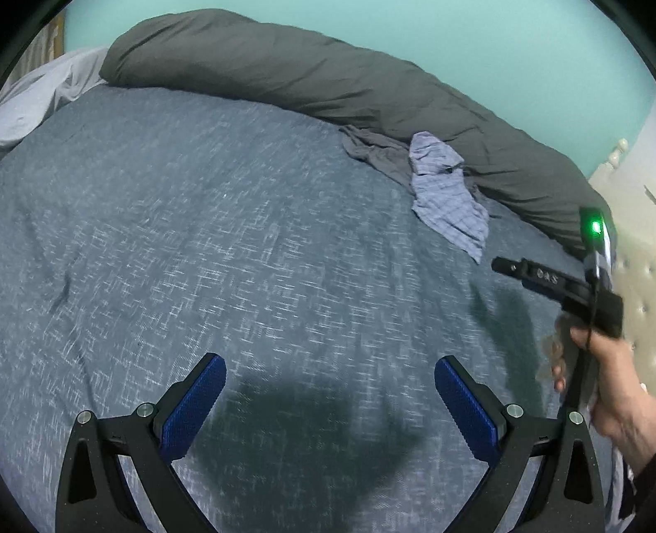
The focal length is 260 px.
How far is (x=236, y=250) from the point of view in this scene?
0.713 ft

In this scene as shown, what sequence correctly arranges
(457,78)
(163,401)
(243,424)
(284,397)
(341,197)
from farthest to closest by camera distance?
(457,78)
(341,197)
(284,397)
(243,424)
(163,401)

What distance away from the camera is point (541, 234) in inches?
19.44

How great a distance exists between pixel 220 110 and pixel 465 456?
0.598 meters

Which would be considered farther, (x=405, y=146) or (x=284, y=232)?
(x=405, y=146)

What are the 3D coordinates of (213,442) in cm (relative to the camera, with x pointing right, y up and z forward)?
(-7.5, -11.3, 12.4)

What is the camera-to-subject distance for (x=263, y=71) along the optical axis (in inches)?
14.67

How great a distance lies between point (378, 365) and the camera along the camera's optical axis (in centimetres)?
19.4

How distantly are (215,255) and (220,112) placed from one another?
323 millimetres

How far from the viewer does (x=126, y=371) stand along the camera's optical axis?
12.7cm

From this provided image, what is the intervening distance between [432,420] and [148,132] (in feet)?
1.708

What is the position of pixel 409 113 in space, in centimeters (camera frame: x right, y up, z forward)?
(16.2, 30.9, 42.6)

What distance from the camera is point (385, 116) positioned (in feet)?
1.396

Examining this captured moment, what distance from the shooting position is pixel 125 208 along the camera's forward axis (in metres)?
0.202

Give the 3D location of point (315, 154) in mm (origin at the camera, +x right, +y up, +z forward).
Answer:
(-19, 166, 352)

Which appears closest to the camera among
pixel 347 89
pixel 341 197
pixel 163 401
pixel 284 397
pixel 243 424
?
pixel 163 401

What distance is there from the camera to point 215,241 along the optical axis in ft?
0.708

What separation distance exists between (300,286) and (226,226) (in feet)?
0.306

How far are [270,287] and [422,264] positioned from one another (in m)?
0.179

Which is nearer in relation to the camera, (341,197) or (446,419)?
(446,419)

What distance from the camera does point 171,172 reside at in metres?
0.249

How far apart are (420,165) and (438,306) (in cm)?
27.0
